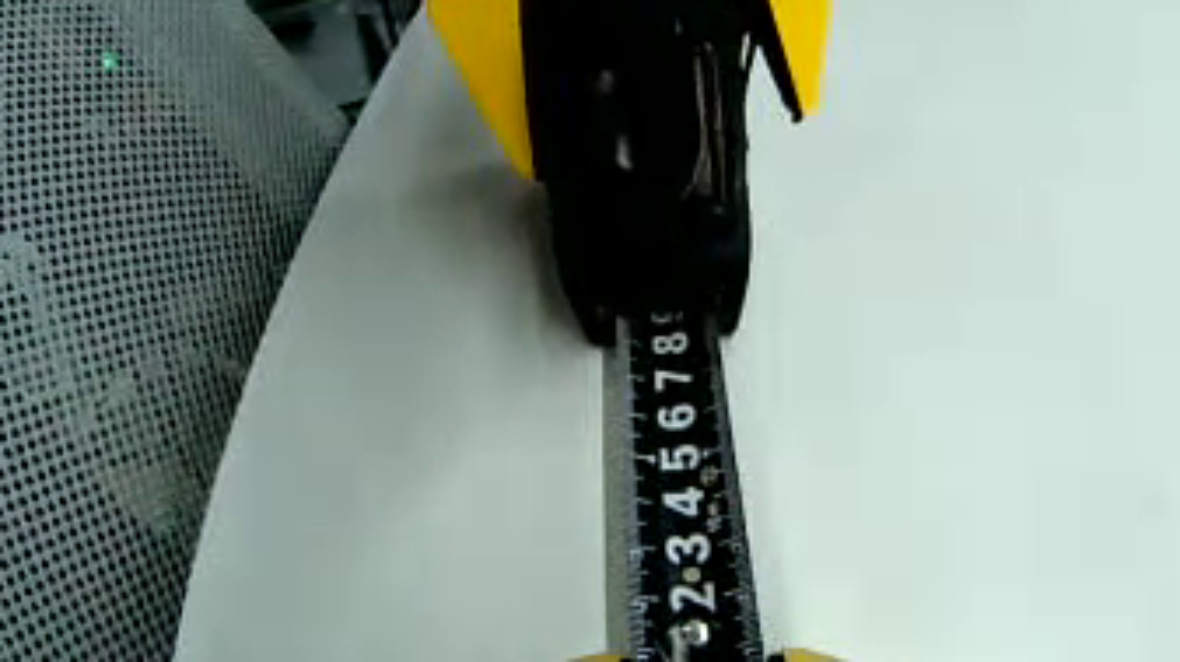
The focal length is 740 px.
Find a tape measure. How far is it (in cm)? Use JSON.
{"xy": [681, 523], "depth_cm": 13.9}
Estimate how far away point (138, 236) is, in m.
0.173
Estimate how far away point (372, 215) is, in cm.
22.3
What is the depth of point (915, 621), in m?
0.134
